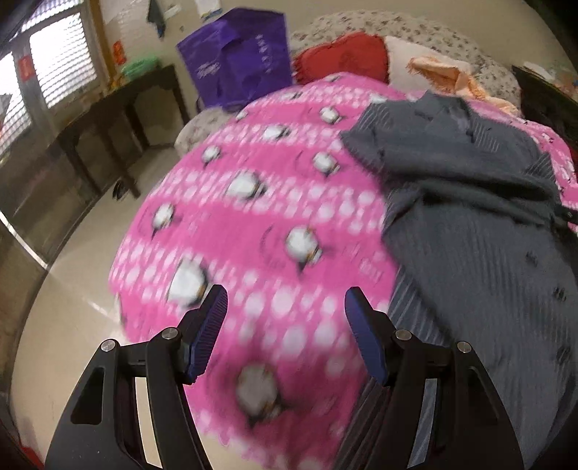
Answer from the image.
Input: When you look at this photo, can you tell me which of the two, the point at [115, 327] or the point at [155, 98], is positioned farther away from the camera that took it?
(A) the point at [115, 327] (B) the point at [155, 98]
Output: (B)
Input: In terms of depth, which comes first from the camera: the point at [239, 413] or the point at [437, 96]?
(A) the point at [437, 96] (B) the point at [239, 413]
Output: (B)
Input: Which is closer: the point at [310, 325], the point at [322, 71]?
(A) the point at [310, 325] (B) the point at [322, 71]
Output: (A)
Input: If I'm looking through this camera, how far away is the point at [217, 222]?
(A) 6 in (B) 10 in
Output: (B)
